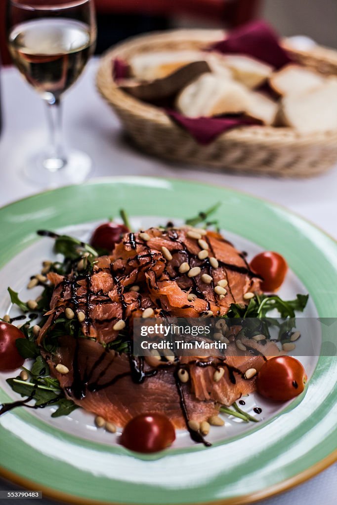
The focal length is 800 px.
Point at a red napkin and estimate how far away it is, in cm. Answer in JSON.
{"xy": [210, 125], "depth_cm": 78.5}
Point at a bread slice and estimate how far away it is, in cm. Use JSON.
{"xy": [164, 83], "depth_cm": 85.1}
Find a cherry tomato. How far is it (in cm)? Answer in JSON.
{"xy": [148, 433], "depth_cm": 54.5}
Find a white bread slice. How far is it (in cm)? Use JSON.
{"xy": [162, 62], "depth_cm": 90.9}
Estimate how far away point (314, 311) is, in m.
0.647
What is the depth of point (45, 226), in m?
0.712
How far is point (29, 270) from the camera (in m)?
0.674
